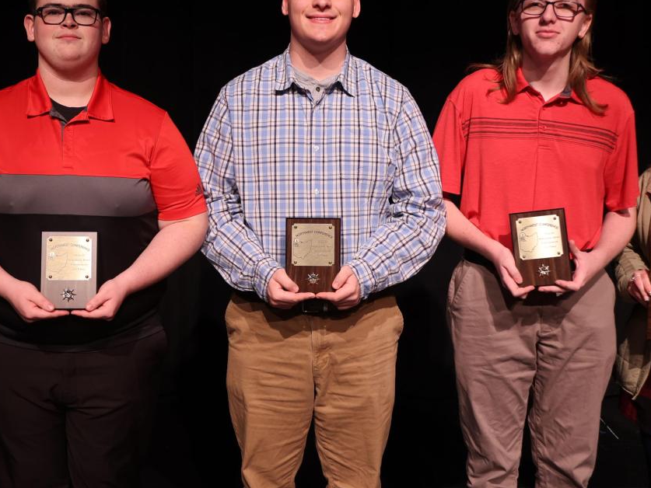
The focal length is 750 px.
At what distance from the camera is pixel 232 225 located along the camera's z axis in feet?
6.80

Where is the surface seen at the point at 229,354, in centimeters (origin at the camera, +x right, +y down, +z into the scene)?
(-27, 32, 215)

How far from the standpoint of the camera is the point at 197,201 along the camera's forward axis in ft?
6.48

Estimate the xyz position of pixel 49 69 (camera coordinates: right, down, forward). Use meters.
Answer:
(-0.71, -0.45, 1.86)

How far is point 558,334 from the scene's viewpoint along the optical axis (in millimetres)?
2245

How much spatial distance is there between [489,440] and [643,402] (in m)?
0.46

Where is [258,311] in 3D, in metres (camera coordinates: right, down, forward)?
(-0.19, 0.19, 2.11)

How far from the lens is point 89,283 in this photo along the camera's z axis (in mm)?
1759

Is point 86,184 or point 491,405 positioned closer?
point 86,184

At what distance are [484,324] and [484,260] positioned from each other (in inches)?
7.4

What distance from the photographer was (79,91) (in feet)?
6.12

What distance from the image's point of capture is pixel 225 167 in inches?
82.8

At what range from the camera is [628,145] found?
2.29m

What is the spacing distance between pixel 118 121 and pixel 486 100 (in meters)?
1.07

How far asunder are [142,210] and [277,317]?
0.49 m

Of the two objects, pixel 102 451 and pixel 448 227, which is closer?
pixel 102 451

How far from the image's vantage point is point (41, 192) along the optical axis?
1.78m

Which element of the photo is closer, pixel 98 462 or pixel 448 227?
pixel 98 462

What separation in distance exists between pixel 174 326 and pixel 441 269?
1451 mm

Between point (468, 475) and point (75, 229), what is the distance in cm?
139

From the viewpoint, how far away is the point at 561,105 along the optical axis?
223 centimetres
